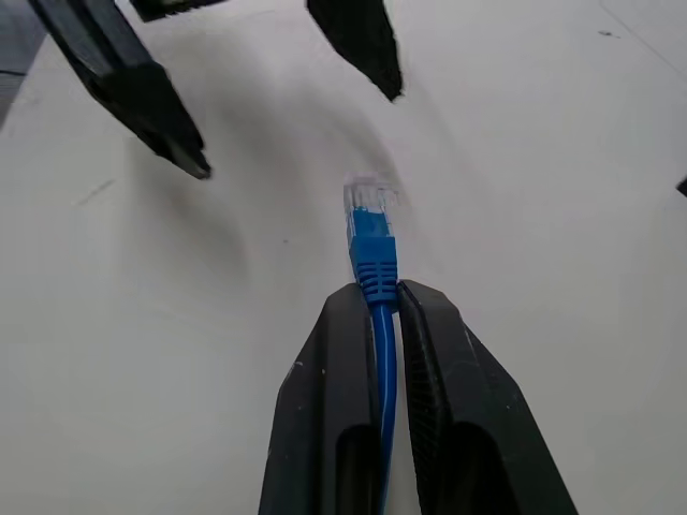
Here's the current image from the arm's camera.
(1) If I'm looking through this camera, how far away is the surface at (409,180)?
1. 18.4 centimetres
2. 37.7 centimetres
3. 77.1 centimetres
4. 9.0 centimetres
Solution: 1
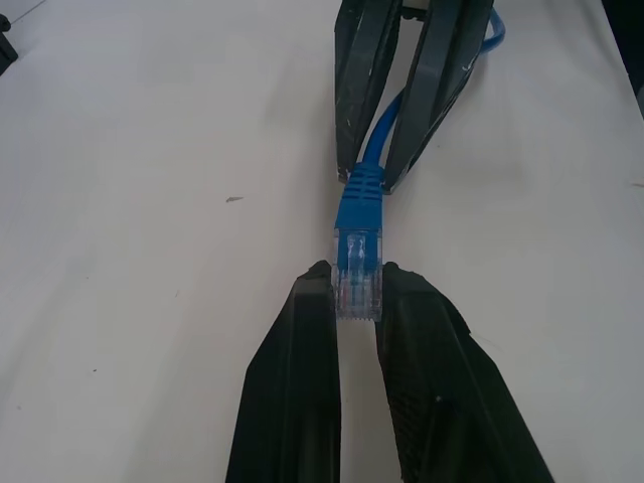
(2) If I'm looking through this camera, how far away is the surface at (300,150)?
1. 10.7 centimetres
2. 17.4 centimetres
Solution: 2
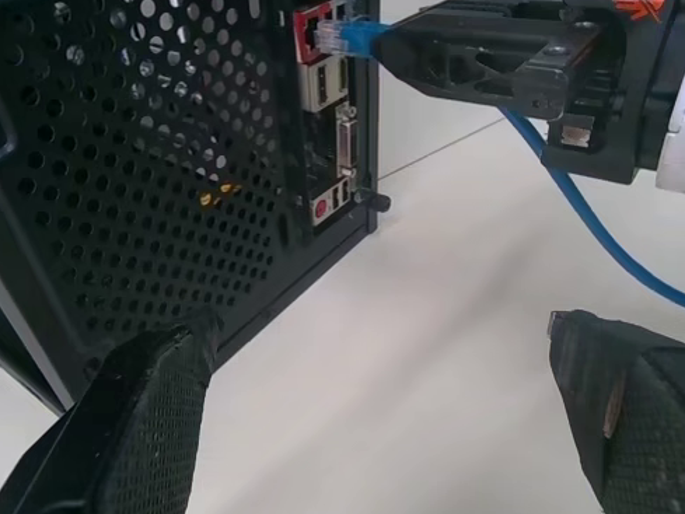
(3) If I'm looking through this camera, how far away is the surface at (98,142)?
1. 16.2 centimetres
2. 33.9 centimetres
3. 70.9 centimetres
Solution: 1
